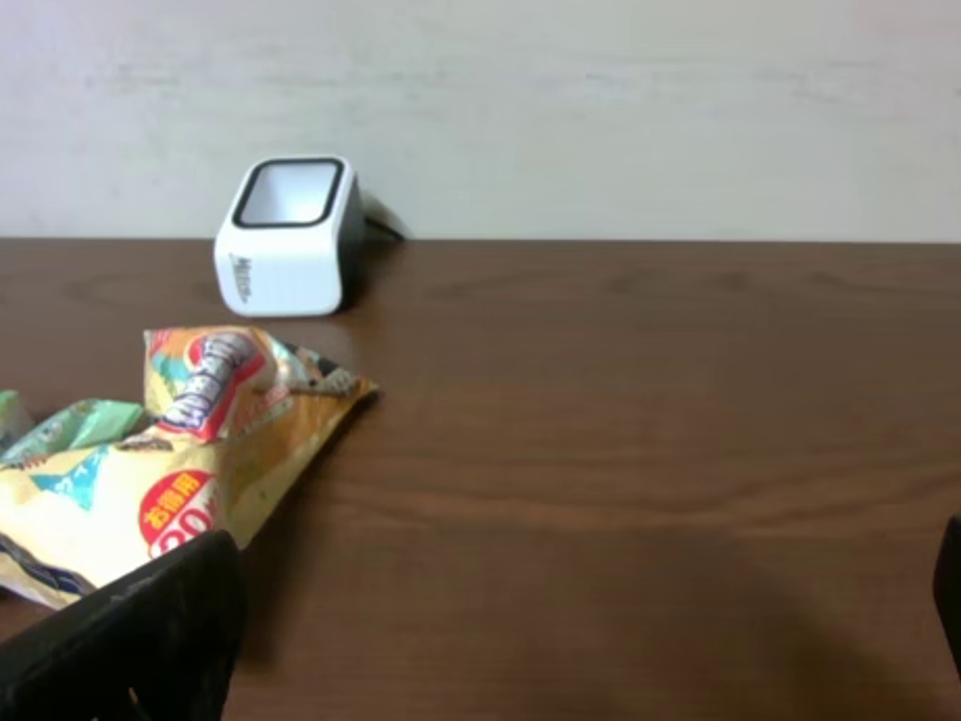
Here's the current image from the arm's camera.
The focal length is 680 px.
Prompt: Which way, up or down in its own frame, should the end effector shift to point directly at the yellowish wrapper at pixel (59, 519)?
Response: For pointing at the yellowish wrapper at pixel (59, 519), the required vertical shift in the gripper frame is down.

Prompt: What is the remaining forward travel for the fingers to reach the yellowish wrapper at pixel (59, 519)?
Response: 4.2 in or so.

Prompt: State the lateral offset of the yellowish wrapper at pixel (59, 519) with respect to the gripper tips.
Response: Roughly 6.9 in to the left for the yellowish wrapper at pixel (59, 519).

